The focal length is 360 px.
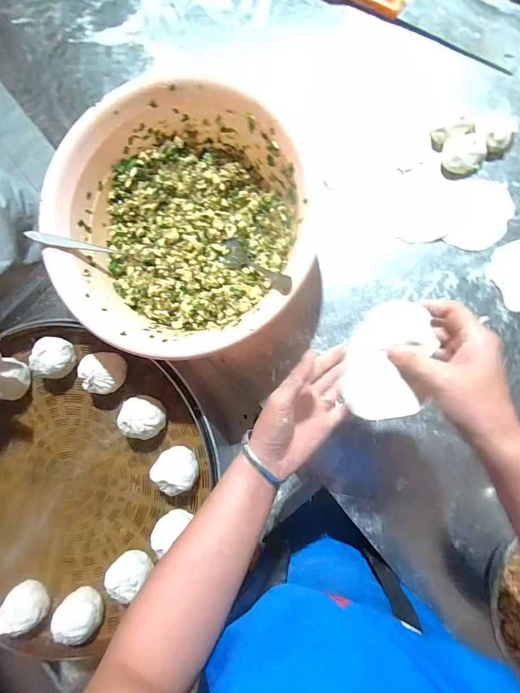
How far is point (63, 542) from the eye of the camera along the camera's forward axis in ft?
1.870

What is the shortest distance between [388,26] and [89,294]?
0.572m

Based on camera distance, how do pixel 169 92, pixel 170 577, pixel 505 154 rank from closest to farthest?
pixel 170 577 → pixel 169 92 → pixel 505 154

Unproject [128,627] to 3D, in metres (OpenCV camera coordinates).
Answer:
(-0.106, 0.226, 0.288)

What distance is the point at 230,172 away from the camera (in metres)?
0.517

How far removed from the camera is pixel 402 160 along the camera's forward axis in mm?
515

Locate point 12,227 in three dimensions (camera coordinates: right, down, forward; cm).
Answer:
(-49.6, -23.9, 71.7)

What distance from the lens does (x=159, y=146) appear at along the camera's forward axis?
0.504 meters

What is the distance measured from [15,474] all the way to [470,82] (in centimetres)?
91.1

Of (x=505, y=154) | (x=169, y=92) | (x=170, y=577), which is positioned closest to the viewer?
(x=170, y=577)

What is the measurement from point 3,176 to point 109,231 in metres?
0.343

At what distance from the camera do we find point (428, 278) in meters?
0.510

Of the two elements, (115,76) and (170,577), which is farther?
(115,76)

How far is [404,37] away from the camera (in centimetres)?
50.9

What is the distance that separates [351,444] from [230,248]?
33.8 centimetres

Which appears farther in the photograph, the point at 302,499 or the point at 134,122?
the point at 302,499

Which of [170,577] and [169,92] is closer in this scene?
[170,577]

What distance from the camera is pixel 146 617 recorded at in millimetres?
288

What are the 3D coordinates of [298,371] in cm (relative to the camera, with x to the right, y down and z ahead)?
(3.5, 2.2, 32.5)

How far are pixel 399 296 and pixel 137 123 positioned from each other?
0.431 m

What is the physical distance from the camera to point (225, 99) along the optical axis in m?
0.442

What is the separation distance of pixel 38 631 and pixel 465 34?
1078 mm

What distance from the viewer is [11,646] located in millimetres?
536
